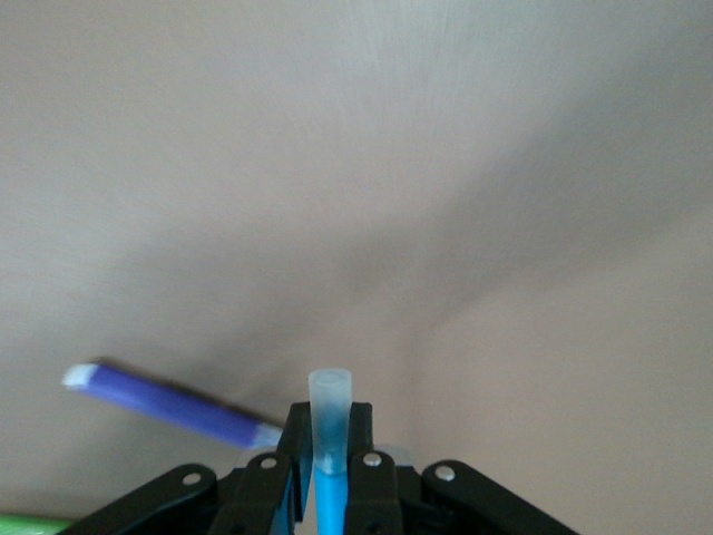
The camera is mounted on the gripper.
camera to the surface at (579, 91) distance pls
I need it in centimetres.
21.1
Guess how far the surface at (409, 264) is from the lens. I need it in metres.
0.228
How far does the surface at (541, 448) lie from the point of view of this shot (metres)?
0.267
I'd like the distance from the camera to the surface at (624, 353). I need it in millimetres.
253
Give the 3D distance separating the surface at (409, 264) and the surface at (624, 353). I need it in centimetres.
14.3
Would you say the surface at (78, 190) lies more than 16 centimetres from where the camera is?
Yes
